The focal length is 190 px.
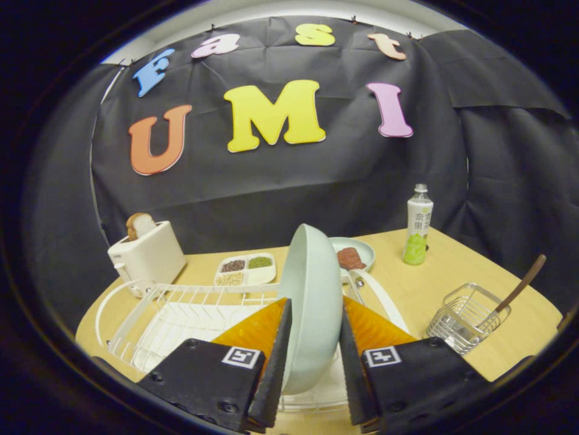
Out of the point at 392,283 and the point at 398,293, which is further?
the point at 392,283

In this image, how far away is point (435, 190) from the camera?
0.68m

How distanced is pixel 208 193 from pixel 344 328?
2.145 ft

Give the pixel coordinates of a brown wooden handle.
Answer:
(519, 288)

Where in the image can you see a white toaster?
[146,257]

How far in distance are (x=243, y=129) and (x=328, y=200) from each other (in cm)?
41.8

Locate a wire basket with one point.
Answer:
(466, 317)

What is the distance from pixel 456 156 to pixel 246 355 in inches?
41.45

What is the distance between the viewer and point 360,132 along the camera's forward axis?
24.06 inches

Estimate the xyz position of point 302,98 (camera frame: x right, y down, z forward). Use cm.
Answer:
(2.9, -49.2, 57.1)

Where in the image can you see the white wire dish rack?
(177, 314)

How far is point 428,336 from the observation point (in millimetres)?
178

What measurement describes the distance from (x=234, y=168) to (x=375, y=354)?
665 mm

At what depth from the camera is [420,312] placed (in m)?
0.25

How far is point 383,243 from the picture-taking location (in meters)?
0.55

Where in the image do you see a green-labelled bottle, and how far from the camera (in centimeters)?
(418, 226), 36.7 centimeters

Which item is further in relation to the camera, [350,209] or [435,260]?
[350,209]

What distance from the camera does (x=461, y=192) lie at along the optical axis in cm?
66.3

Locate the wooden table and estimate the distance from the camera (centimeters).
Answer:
[436, 272], 34.6 centimeters

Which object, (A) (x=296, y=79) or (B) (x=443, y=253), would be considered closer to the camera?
(B) (x=443, y=253)

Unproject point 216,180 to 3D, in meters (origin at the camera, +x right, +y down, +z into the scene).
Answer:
(-0.257, -0.144, 0.632)

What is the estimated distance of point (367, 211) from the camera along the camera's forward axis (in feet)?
2.28

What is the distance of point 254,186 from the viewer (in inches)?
25.46
